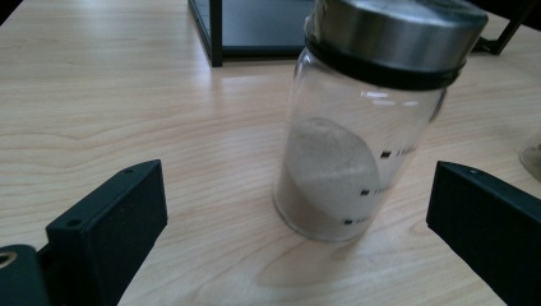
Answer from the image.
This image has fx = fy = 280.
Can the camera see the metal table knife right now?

no

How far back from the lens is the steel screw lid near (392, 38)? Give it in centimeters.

7.8

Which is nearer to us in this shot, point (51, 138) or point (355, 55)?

point (355, 55)

